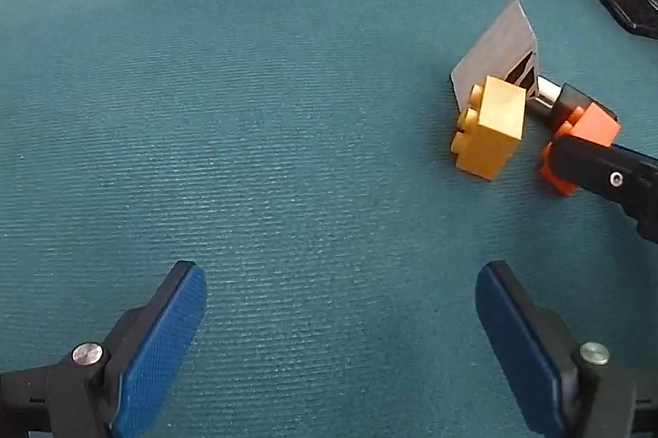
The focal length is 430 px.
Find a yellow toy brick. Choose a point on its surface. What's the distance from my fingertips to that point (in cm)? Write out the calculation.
Where the fingertips would meet: pixel (340, 271), depth ≈ 13.1 cm
Yellow toy brick: pixel (492, 123), depth ≈ 16.4 cm
Forward = object depth - fingertip depth = 16.4 - 13.1 = 3.3 cm
Right of the fingertips ≈ 6.1 cm
Down from the fingertips ≈ -4.9 cm
Straight-line distance = √(forward² + right² + down²) = √(3.3² + 6.1² + (-4.9)²) = 8.5 cm
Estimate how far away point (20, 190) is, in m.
0.157
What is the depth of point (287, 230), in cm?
16.2
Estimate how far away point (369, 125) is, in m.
0.199
